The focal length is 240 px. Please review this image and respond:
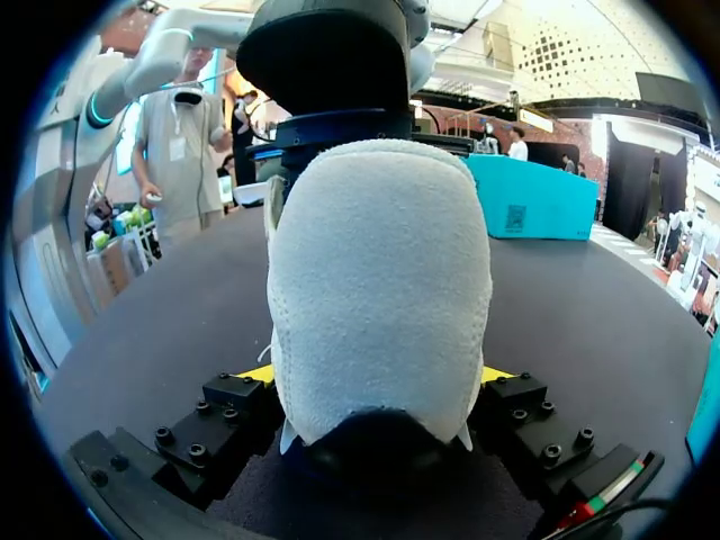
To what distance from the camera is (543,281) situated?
9.15 inches

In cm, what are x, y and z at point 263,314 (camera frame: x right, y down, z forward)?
(-10.0, 3.4, 19.5)

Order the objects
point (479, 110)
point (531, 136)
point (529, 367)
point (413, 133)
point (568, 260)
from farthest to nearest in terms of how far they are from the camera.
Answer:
point (479, 110) > point (531, 136) > point (568, 260) > point (529, 367) > point (413, 133)

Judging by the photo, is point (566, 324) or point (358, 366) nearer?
point (358, 366)

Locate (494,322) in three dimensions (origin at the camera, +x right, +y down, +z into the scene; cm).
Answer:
(9.9, 3.8, 17.8)

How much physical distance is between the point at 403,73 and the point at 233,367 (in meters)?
0.195

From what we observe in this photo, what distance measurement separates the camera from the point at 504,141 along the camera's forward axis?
4983 mm

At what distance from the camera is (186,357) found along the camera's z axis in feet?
0.453

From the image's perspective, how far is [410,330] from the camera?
0.056 metres

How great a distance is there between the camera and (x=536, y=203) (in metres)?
0.335

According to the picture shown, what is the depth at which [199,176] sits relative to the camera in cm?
68.5

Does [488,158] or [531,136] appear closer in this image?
[488,158]

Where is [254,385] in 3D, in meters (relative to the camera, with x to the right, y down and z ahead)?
(-0.044, 0.039, 0.071)

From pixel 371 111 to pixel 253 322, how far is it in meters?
0.182

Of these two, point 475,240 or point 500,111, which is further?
point 500,111

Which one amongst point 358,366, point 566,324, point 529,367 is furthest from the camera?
point 566,324

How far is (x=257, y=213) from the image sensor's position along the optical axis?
0.616 metres

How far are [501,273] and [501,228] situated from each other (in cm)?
14.2

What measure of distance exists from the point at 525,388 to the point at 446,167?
78 mm

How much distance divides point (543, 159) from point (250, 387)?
6756 millimetres

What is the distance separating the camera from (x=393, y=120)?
10.1cm

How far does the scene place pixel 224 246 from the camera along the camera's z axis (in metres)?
0.365

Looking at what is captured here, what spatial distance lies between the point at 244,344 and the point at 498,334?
19.8 cm
